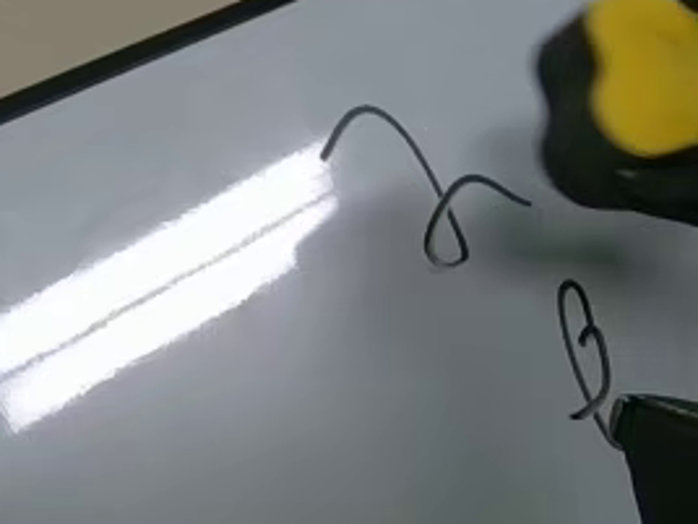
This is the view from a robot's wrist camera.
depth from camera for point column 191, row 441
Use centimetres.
In camera coordinates, point column 191, row 441 has a depth of 18.4 centimetres.
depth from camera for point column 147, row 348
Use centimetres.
In camera coordinates, point column 147, row 348 has a depth of 18.7 centimetres.
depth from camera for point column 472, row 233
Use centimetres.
In camera coordinates, point column 472, row 233 has a depth of 23.3 centimetres.
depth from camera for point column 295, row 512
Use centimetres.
In camera coordinates, point column 295, row 512 has a depth of 18.9 centimetres.
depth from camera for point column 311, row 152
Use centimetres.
In camera coordinates, point column 311, row 152 has a depth of 22.1 centimetres.
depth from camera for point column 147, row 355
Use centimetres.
In camera coordinates, point column 147, row 355 has a depth of 18.6 centimetres.
